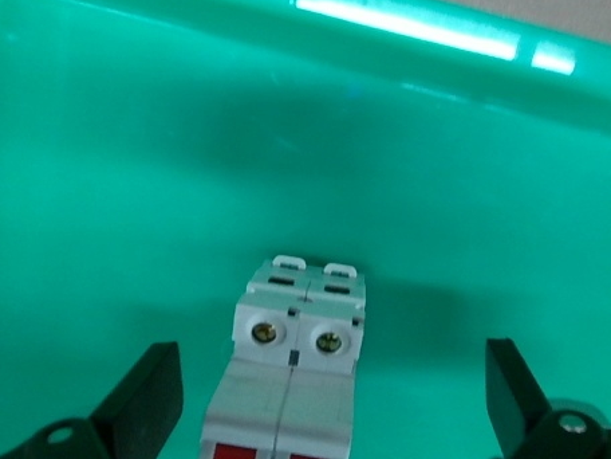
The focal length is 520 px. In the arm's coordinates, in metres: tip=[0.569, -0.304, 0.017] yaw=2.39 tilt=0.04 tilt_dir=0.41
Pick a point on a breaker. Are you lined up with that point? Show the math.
Breaker: pixel (287, 380)
Going straight down, the gripper lands at: (333, 349)
Gap right in the image ≈ -0.010 m
Gap up in the image ≈ 0.005 m, after correcting for the viewing angle (in raw pixels, the point is below the landing spot)
Image right, in the arm's axes = (cos(yaw), sin(yaw)) = (cos(2.39), sin(2.39)) = (-0.731, 0.683)
Image up, in the arm's axes = (-sin(yaw), cos(yaw)) = (-0.683, -0.731)
Move = gap right × image right + gap up × image up = -0.010 × (-0.731, 0.683) + 0.005 × (-0.683, -0.731) = (0.004, -0.010) m
New position = tip + move = (0.569, -0.304) + (0.004, -0.010) = (0.573, -0.314) m
Length of the move = √(0.004² + (-0.010)²) = 0.011 m
Lined up (within 0.02 m)? 0.011 < 0.02, so yes
